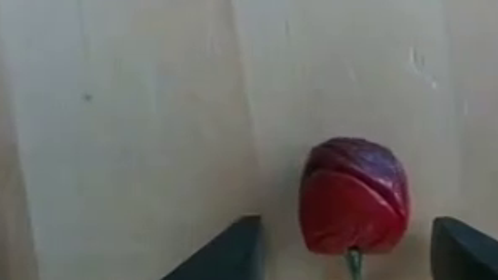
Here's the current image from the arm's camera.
Query: To pick up the red fruit near (354, 185), how wide is it across?
Options: 1.2 in | 0.7 in
Result: 0.7 in
Query: Give the depth of the red fruit near (354, 185) relative to the camera.
Options: 3.6 in | 17.0 in | 7.9 in | 1.7 in
Result: 3.6 in
